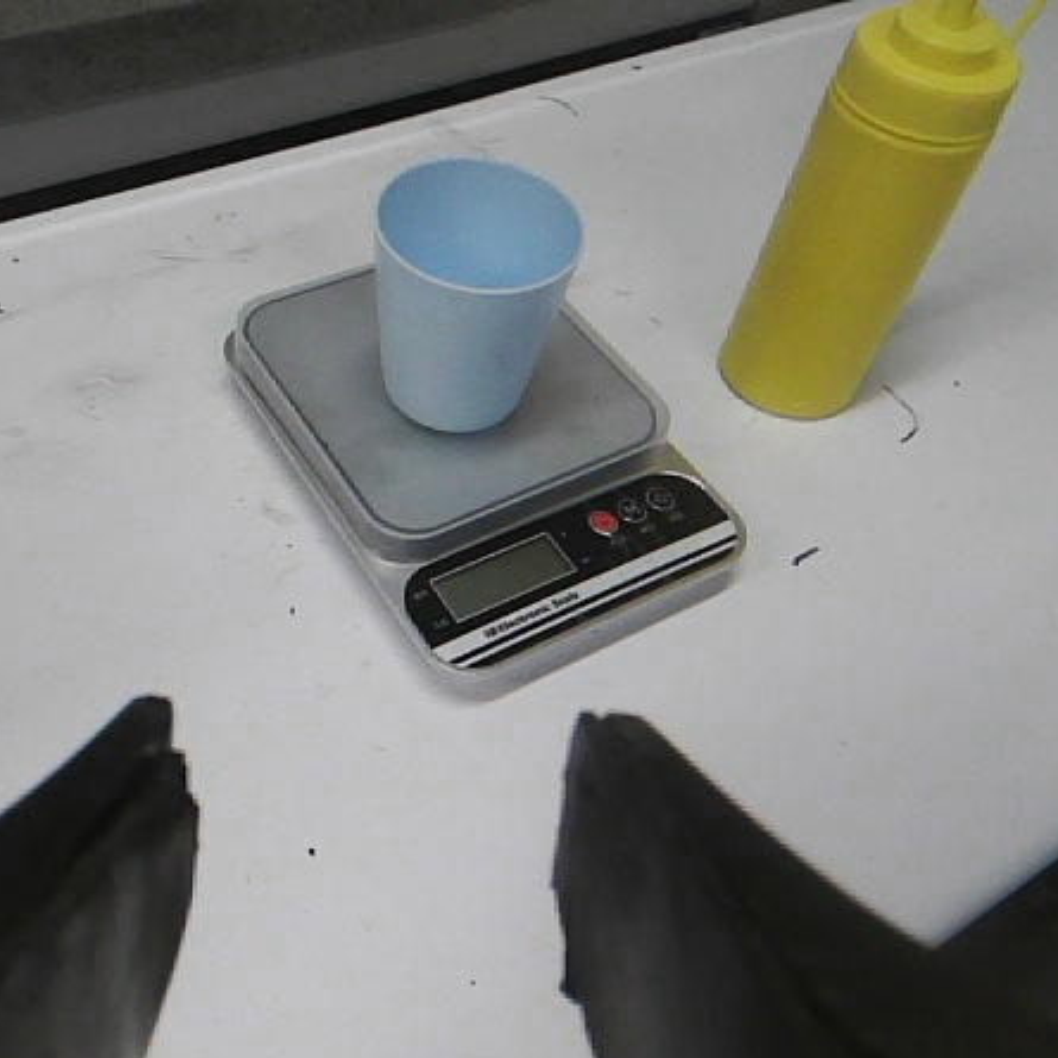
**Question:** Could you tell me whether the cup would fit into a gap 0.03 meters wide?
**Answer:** no

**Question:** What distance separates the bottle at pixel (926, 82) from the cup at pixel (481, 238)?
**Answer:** 0.16 meters

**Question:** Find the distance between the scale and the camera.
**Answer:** 0.45 meters

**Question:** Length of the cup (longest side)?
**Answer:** 0.10 meters

